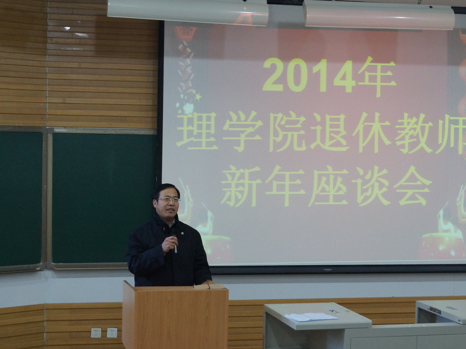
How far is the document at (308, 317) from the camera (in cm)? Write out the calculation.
Endpoints: (287, 318), (333, 316)
True span ≈ 30.7 cm
Apparent span = √((333 - 287)² + (318 - 316)²) = 46 px
Focal length ≈ 970 px
Distance from the camera = focal length · true span / apparent span = 970 · 30.7 / 46 = 647.4 cm
